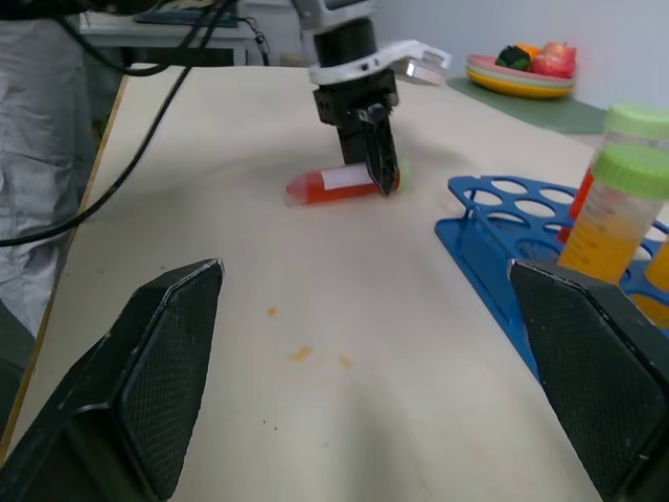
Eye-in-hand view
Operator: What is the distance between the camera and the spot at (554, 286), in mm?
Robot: About 81 millimeters.
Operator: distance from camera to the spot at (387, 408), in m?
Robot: About 0.199 meters.
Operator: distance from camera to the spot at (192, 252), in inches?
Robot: About 11.3 inches.
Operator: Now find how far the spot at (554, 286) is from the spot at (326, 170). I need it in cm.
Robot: About 28.1 centimeters.
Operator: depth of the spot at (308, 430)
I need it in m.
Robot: About 0.185 meters.
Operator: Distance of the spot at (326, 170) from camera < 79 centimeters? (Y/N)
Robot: Y.
